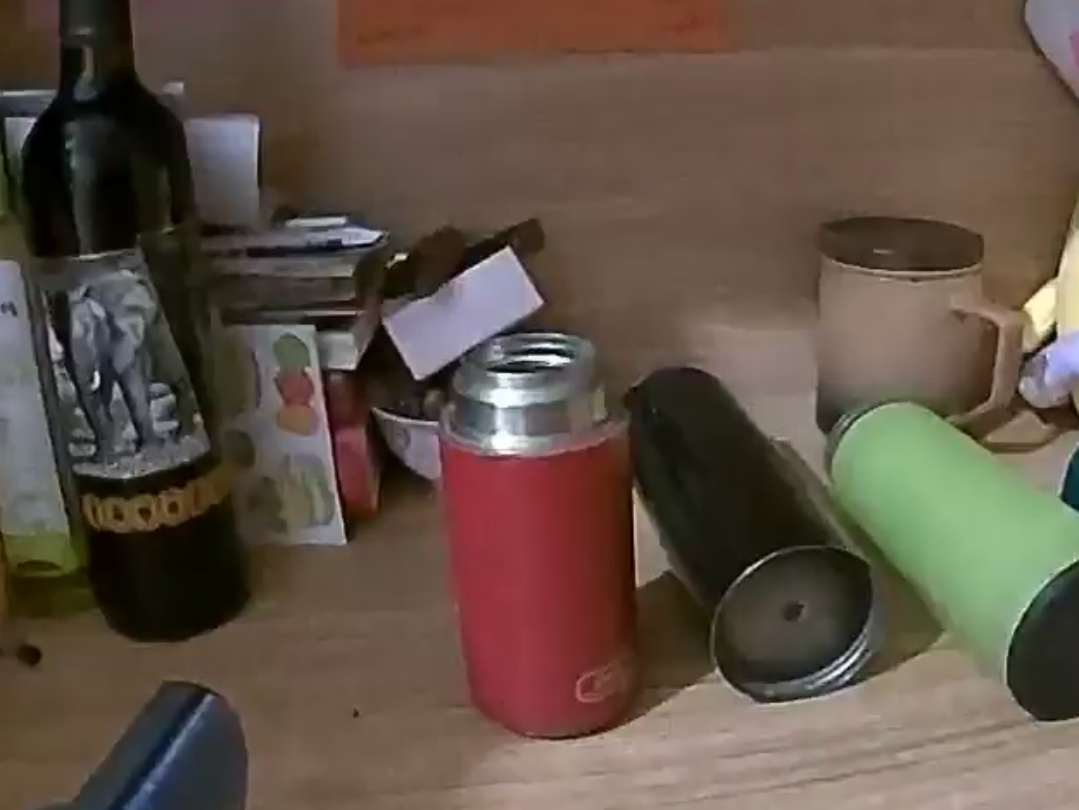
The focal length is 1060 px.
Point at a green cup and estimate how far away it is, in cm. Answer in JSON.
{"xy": [1055, 612], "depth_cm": 32.4}
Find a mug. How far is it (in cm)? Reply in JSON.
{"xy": [912, 330], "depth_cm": 52.6}
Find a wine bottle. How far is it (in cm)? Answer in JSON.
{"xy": [106, 151], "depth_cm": 33.6}
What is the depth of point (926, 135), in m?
0.592
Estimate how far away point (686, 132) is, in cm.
56.4
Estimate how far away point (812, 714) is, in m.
0.355
